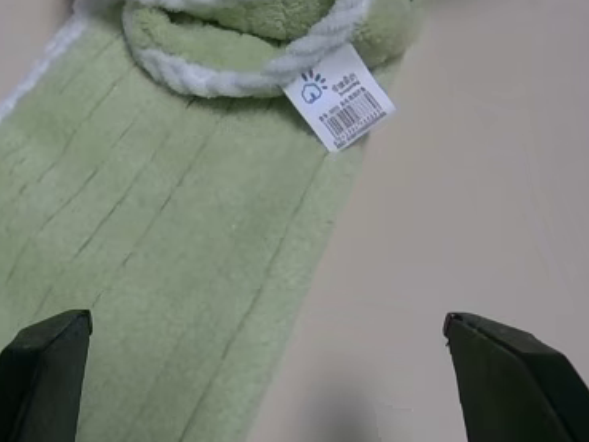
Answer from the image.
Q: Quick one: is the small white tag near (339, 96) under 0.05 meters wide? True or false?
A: true
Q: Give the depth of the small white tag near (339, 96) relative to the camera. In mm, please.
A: 162 millimeters
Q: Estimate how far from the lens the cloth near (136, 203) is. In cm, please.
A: 16.4 centimeters
